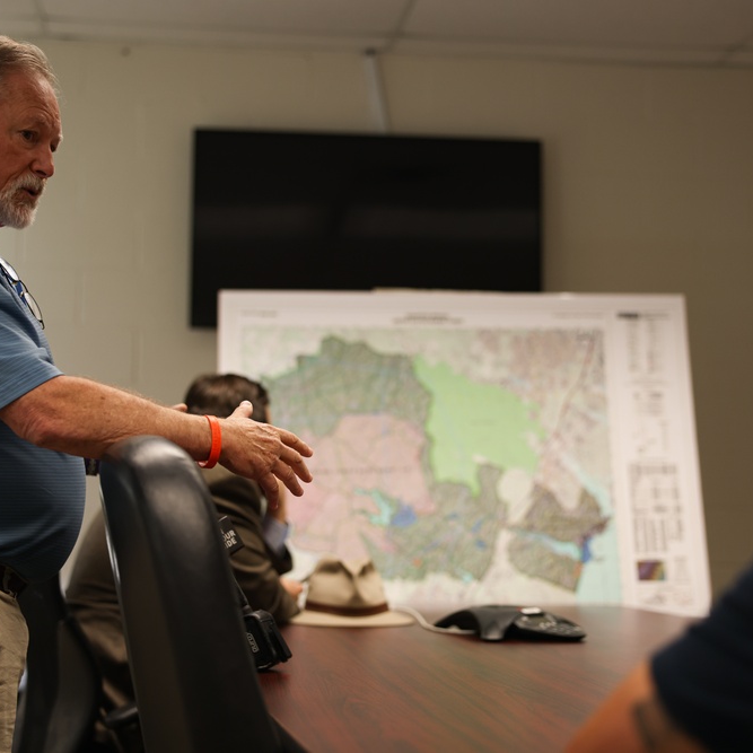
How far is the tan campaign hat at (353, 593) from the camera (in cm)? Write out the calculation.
Edges: (293, 618), (414, 621)
True span ≈ 27.1 cm
Span in the image = √((414 − 293)² + (621 − 618)²) = 121 px
Focal length ≈ 1030 px
Depth = focal length × true span / span in the image = 1030 × 27.1 / 121 = 230.7 cm
